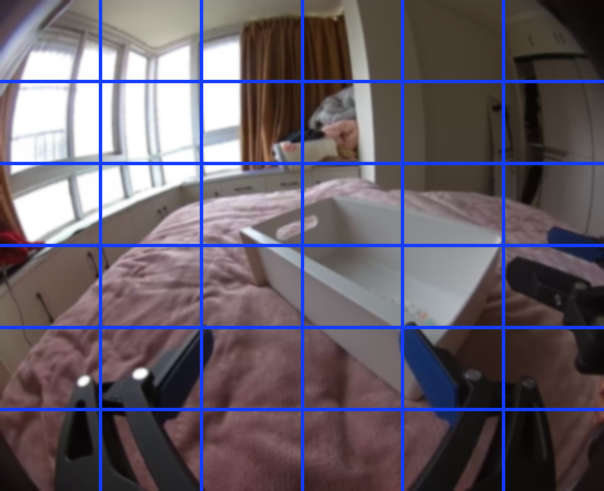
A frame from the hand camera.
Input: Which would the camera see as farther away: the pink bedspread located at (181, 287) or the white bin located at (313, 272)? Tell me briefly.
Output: The farther one is the pink bedspread.
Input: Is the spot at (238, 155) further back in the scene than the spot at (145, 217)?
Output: Yes
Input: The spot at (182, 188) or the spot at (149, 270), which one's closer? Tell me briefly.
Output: It looks like the spot at (149, 270) is nearer.
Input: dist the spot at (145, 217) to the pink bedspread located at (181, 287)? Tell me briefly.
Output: Somewhere around 1.167 m.
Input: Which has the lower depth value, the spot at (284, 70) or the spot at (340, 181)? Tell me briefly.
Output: Should be the spot at (340, 181).
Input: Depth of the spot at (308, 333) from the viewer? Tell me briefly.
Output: 0.254 m from the camera.
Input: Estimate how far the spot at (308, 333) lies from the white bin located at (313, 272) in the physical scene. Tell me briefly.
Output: Estimated: 0.098 m.
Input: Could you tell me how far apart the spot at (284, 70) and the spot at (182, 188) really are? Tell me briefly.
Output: 1.411 m or so.
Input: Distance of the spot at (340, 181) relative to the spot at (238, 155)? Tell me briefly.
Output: Straight line: 1.755 m.
